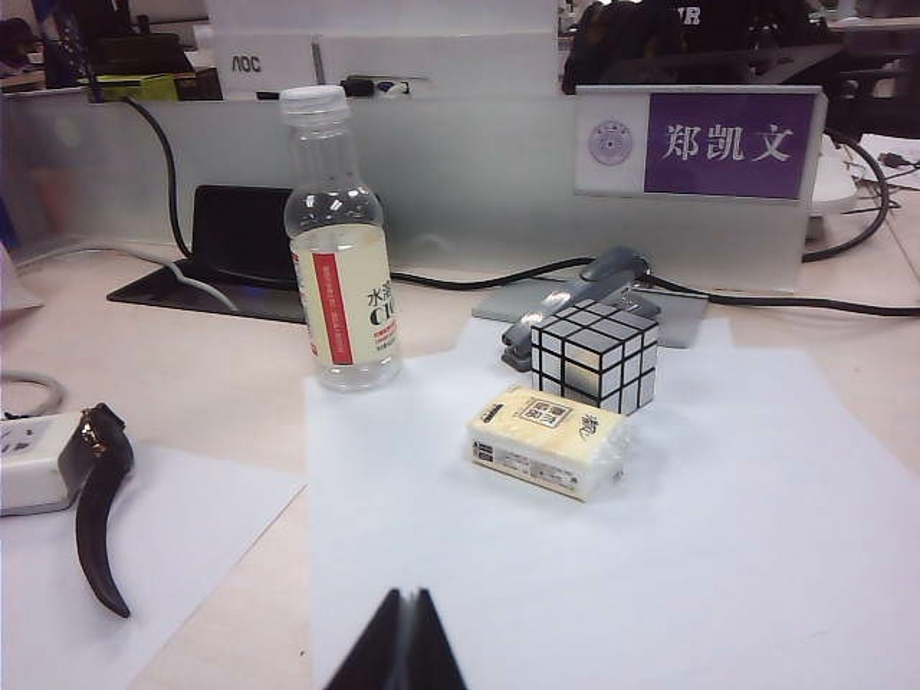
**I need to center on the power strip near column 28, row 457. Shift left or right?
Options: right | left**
left

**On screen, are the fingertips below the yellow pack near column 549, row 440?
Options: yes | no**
yes

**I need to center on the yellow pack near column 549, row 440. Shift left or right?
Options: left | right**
right

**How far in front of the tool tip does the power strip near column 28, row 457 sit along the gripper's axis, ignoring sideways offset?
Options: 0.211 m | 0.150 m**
0.211 m

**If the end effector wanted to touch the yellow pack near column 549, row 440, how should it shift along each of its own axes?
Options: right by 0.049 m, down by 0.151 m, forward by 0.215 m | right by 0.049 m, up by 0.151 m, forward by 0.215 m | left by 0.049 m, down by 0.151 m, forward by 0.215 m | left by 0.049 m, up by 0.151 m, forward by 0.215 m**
right by 0.049 m, down by 0.151 m, forward by 0.215 m

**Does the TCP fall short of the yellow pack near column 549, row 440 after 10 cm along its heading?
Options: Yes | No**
Yes

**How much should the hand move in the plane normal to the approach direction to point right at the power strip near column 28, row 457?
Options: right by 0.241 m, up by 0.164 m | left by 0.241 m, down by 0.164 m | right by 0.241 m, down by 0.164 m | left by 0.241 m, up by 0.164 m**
left by 0.241 m, down by 0.164 m

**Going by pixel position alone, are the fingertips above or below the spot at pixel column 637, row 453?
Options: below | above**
below

